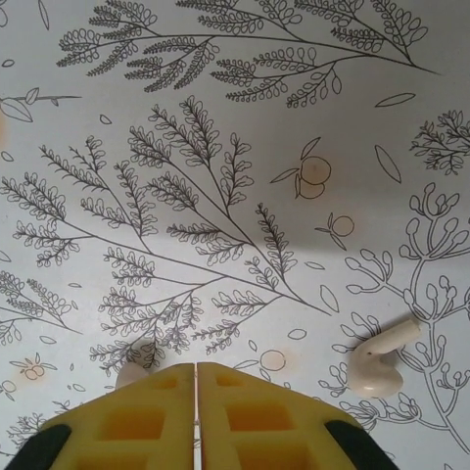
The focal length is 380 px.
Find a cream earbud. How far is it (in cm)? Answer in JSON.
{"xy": [372, 377], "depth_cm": 12.6}
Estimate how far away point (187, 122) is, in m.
0.121
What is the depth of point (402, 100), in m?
0.111
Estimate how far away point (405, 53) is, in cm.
10.8
